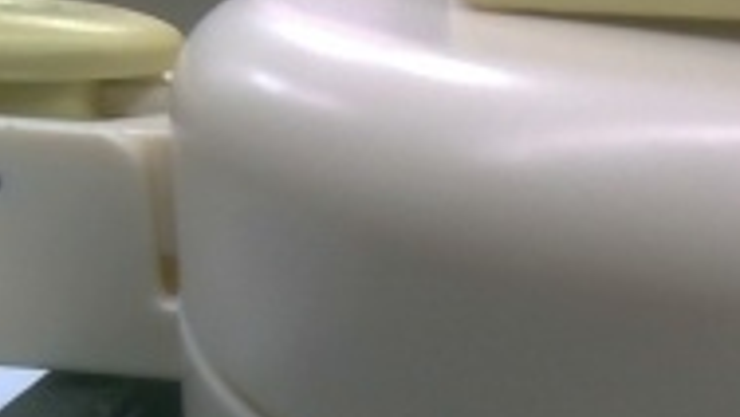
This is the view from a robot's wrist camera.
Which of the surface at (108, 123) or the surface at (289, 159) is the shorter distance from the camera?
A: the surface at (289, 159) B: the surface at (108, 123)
A
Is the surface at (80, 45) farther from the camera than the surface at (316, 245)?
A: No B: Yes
B
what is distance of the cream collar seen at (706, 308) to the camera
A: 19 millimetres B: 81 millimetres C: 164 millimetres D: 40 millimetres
D
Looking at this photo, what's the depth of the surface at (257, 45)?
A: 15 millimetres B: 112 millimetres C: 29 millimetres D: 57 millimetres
D
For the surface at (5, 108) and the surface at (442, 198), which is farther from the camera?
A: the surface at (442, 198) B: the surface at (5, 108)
B
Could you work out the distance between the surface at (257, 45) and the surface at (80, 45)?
19 millimetres
